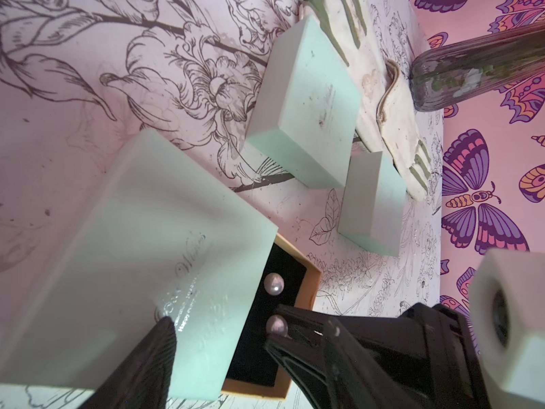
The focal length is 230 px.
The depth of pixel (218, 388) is 11.6 cm.
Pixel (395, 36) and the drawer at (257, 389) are 49.8 cm apart.
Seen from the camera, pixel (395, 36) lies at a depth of 40.0 cm.
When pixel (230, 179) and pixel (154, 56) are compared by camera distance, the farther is pixel (230, 179).
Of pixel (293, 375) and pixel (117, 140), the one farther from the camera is pixel (293, 375).
